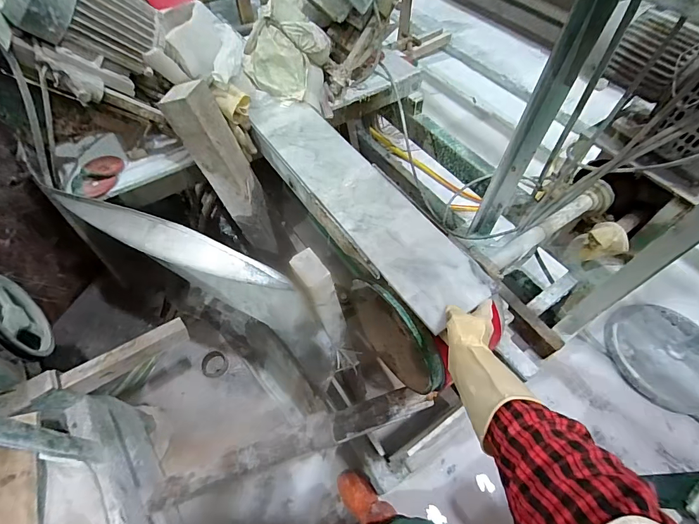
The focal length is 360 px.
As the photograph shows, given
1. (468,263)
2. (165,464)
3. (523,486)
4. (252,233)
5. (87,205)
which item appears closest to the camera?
(523,486)

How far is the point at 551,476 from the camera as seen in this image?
11.73 inches

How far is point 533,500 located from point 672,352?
1470mm

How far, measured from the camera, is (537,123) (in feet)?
2.687

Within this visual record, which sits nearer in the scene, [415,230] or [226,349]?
[415,230]

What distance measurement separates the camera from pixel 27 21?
607mm

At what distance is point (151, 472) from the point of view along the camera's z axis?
3.252 ft

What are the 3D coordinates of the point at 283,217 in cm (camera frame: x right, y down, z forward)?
(-19.8, -13.4, 107.9)

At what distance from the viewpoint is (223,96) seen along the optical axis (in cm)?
80.9

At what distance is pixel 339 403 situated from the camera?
3.422 ft

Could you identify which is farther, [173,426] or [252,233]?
[173,426]

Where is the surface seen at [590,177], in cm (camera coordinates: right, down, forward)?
(48.6, -17.1, 72.7)

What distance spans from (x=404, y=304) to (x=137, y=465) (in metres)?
0.882

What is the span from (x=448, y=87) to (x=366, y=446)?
2.222 meters

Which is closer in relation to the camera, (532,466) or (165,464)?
(532,466)

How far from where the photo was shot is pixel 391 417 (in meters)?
0.854

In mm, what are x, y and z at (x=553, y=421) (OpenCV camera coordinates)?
(193, 152, 342)

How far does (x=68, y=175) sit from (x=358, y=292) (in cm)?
74.0

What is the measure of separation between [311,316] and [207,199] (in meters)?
0.950

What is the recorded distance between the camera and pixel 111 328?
1335mm

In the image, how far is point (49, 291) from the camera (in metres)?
1.295

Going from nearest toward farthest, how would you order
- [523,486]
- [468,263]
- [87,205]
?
[523,486] < [468,263] < [87,205]

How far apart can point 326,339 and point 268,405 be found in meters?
0.589
